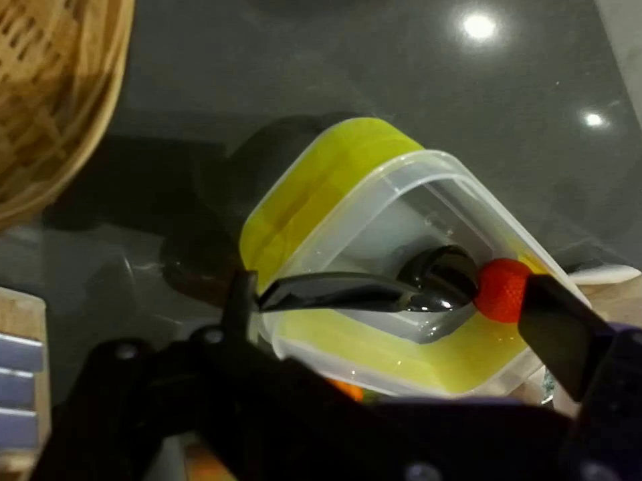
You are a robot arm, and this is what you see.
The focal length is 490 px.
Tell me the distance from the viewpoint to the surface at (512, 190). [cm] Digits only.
32.9
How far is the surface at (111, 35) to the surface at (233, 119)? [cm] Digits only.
9.8
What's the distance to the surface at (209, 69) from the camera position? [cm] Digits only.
19.5
